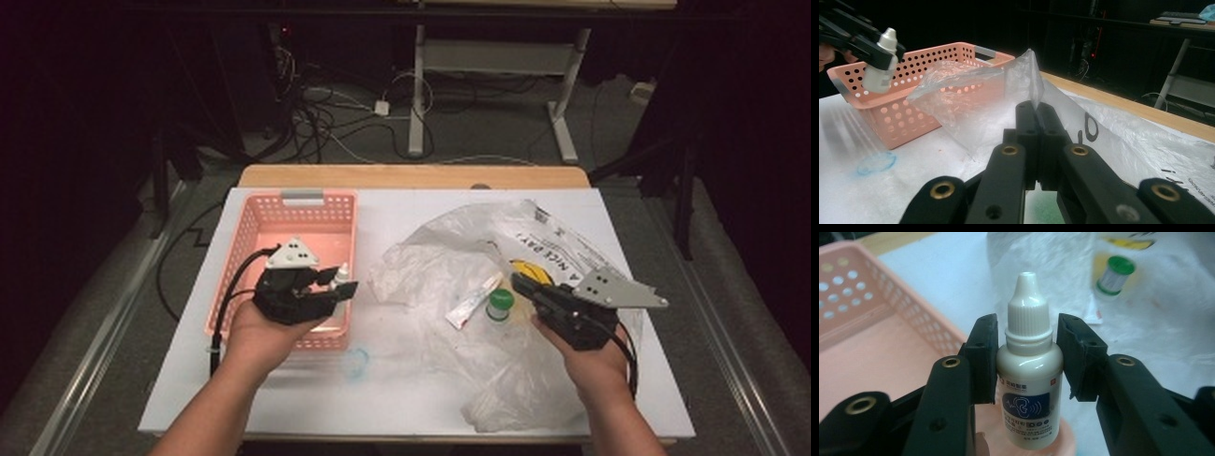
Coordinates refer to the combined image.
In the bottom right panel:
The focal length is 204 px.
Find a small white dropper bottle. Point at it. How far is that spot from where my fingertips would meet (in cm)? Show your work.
Where the fingertips would meet: pixel (1026, 335), depth ≈ 10.8 cm
Small white dropper bottle: pixel (1029, 372), depth ≈ 7.8 cm
Ahead = object depth - fingertip depth = 7.8 - 10.8 = -3.0 cm
Right of the fingertips ≈ 0.0 cm
Down from the fingertips ≈ 1.6 cm
Distance = sqrt(ahead^2 + right^2 + down^2) = sqrt((-3.0)^2 + 0.0^2 + 1.6^2) = 3.4 cm
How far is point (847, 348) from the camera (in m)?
0.233
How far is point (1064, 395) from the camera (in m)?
0.228
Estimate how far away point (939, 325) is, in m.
0.173
